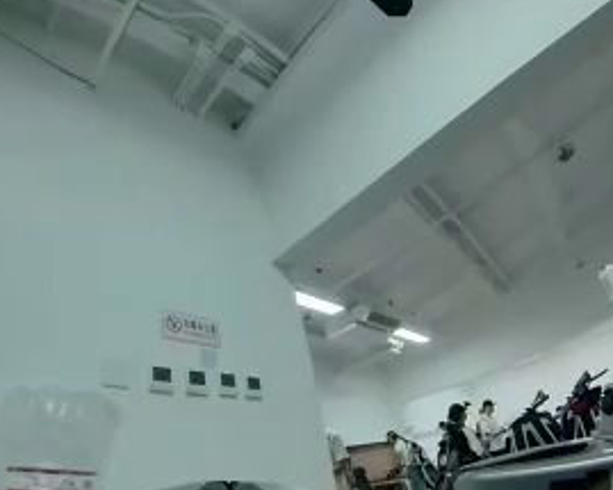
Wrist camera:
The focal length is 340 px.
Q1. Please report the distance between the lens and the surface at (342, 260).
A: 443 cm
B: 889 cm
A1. A

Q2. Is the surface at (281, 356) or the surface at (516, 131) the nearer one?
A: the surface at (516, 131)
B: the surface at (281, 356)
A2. B

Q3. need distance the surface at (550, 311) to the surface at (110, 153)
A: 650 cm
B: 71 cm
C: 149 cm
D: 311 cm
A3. A

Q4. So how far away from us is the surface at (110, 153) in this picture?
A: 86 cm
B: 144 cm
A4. B

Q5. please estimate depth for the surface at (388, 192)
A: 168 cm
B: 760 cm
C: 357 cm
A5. A

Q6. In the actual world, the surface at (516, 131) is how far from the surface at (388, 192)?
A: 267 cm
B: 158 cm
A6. A

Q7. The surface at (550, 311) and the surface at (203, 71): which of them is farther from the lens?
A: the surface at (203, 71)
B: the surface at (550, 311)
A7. B

